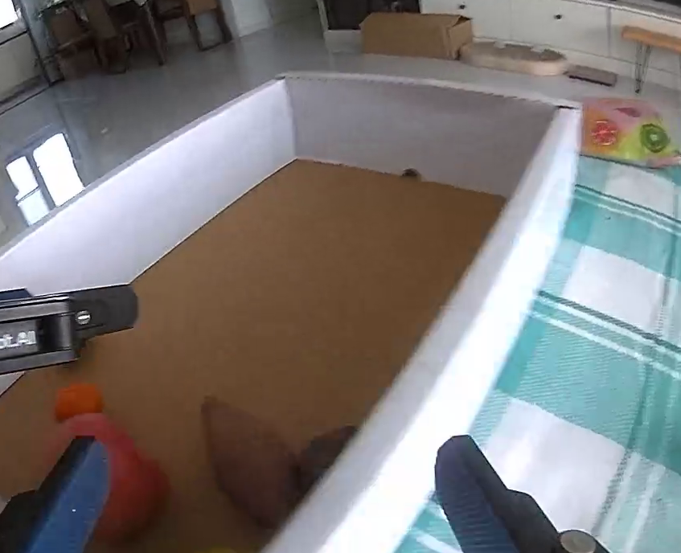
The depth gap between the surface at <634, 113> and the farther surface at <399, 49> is 222.5 cm.
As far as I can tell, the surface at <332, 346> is 29.8 cm from the camera.
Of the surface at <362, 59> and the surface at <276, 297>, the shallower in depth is the surface at <276, 297>.
